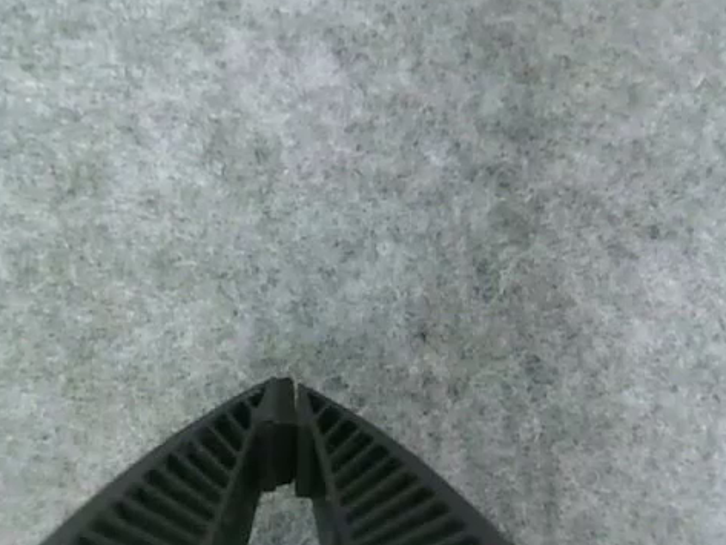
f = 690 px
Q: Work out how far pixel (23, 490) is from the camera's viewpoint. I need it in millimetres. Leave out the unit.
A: 129
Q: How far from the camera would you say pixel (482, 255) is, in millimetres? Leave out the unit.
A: 147
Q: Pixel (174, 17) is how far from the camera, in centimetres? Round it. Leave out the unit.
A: 15
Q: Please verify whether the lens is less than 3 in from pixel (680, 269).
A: No.
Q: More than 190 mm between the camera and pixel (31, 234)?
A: No.
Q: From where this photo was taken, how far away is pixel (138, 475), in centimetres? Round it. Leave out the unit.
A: 9
